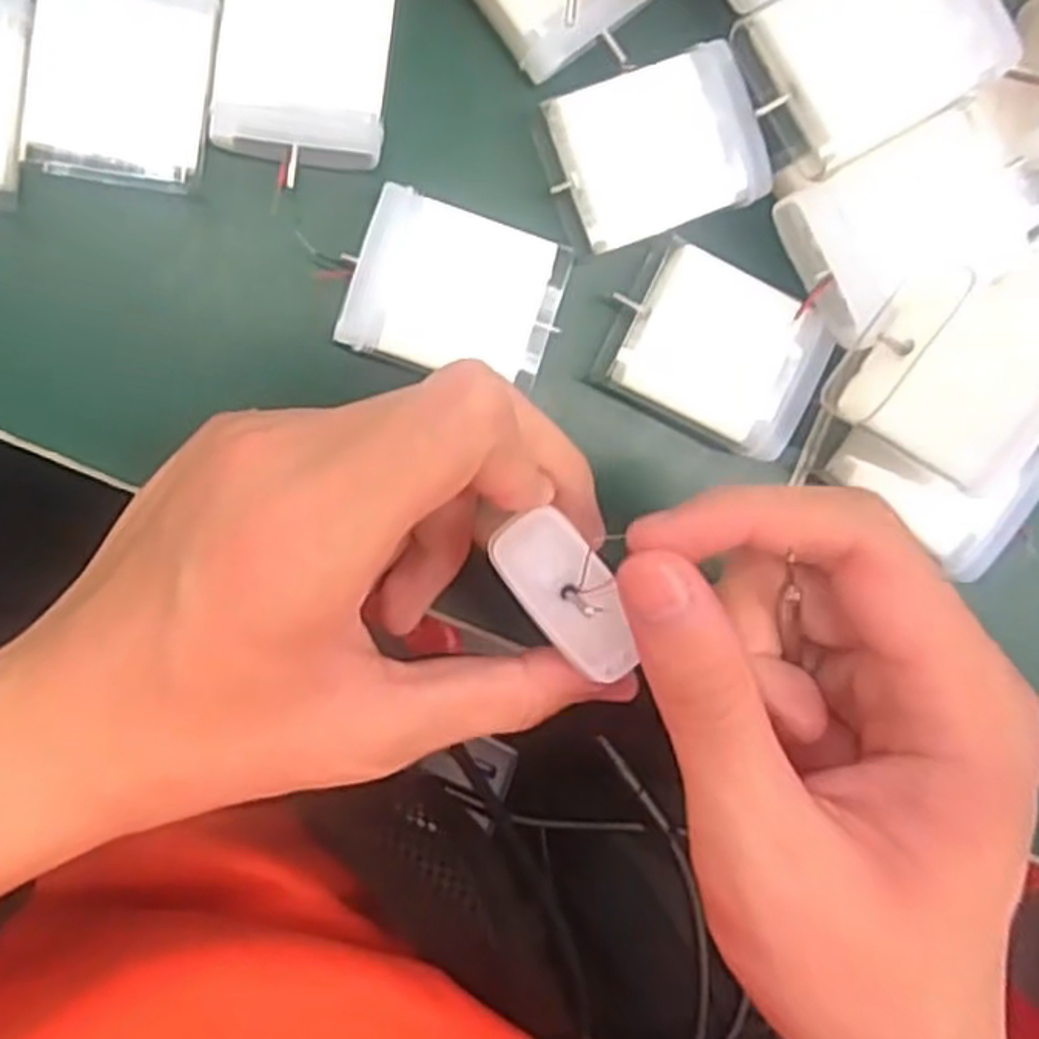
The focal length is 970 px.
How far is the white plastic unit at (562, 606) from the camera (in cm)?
21.3
